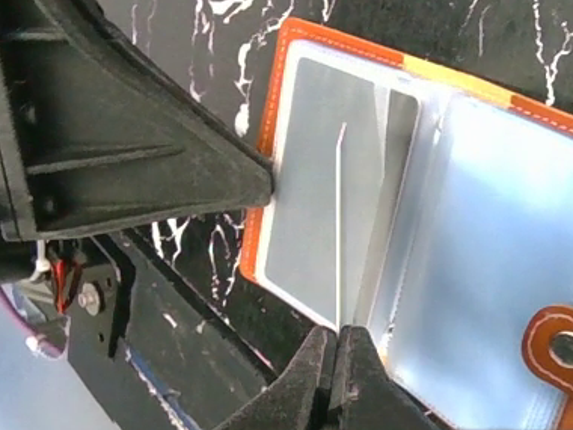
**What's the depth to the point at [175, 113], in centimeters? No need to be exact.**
22 centimeters.

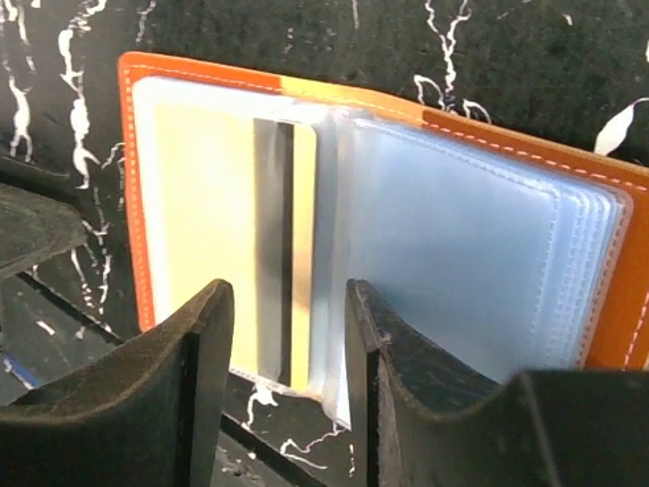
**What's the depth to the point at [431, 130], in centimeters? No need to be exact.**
14 centimeters.

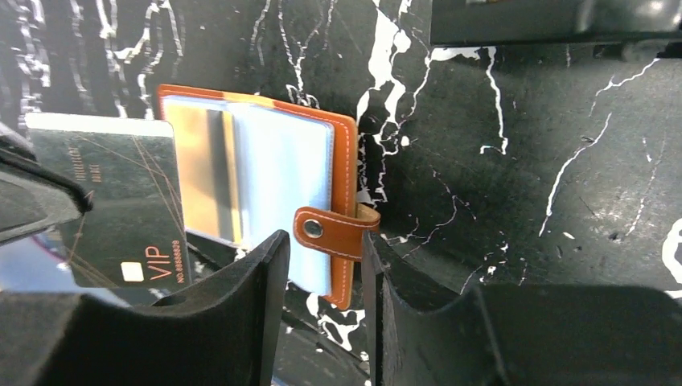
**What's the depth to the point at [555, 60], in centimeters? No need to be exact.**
13 centimeters.

